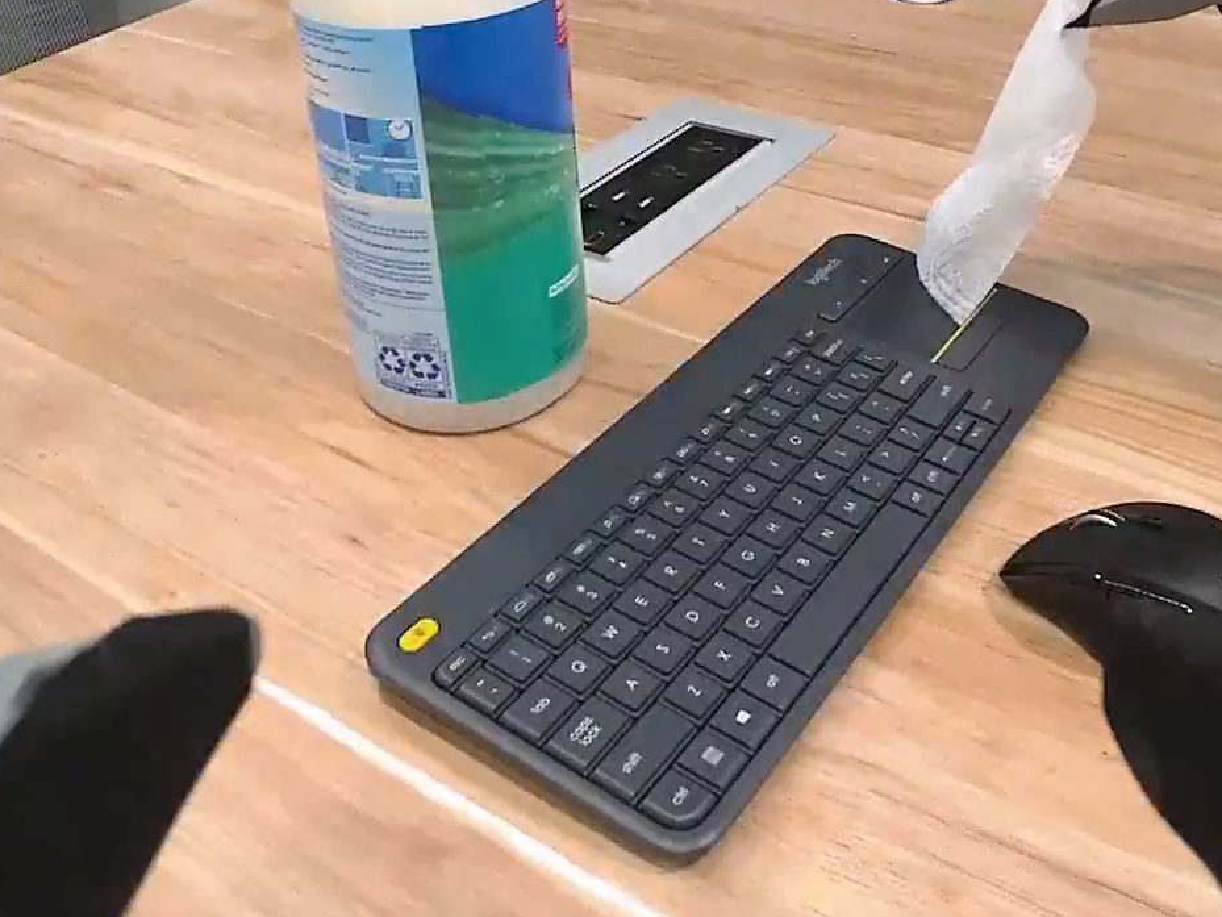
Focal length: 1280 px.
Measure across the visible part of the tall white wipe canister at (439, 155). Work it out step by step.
Actual size ≈ 10.1 cm
Edges: (321, 175), (575, 134)
Size in pixels = √((575 - 321)² + (175 - 134)²) = 257 px
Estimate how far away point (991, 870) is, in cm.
36.5
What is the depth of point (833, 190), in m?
0.753
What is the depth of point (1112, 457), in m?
0.529
